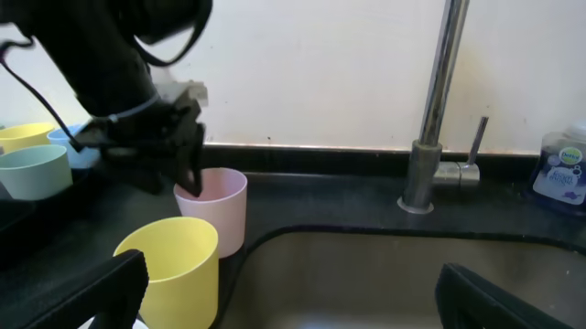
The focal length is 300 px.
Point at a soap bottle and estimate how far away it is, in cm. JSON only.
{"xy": [556, 188], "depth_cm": 41.6}
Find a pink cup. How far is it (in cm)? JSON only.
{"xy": [218, 206], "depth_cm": 29.0}
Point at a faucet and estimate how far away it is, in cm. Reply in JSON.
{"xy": [430, 173], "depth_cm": 39.2}
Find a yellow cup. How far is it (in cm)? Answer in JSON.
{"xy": [176, 241], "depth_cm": 26.2}
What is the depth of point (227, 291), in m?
0.289
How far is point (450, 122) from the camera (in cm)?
47.6
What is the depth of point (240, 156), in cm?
50.7
